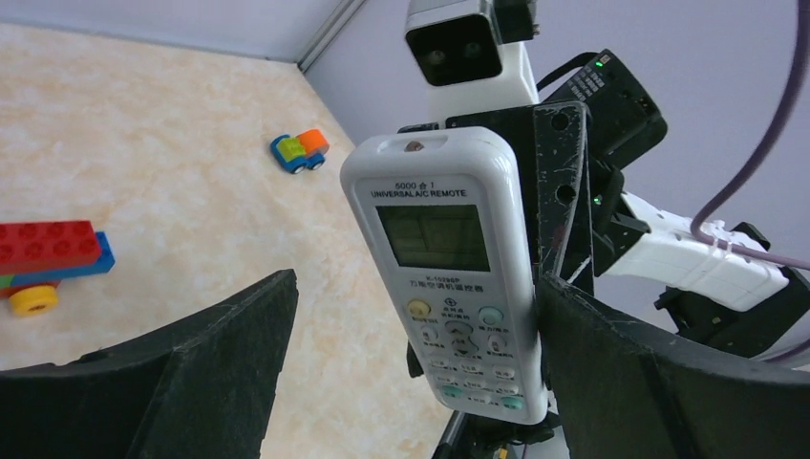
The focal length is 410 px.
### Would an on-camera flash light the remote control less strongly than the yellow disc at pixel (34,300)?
No

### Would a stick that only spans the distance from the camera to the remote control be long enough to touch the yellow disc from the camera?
No

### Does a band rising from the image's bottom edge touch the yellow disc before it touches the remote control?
Yes

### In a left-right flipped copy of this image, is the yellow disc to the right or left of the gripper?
Right

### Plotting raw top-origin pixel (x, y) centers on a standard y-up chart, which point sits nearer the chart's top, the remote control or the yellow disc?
The yellow disc

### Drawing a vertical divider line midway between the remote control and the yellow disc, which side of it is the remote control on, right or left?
Right

